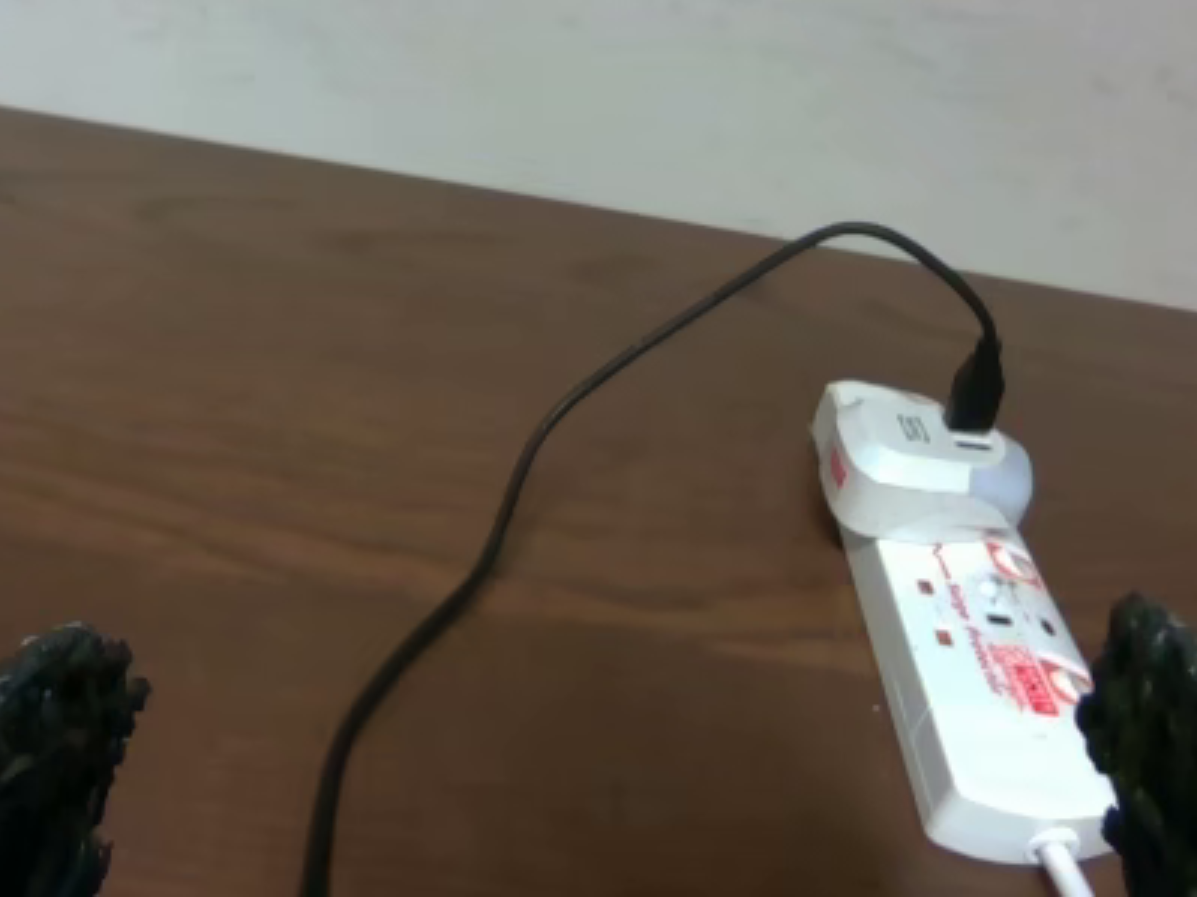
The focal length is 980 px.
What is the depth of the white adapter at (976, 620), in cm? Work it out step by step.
Actual size ≈ 6.2 cm
Edge pixels: (874, 651), (1047, 600)
Apparent size = √((1047 − 874)² + (651 − 600)²) = 180 px
Depth = focal length × actual size ÷ apparent size = 980 × 6.2 ÷ 180 = 33.8 cm
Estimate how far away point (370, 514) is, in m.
0.348
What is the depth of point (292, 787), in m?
0.255
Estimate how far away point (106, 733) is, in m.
0.090
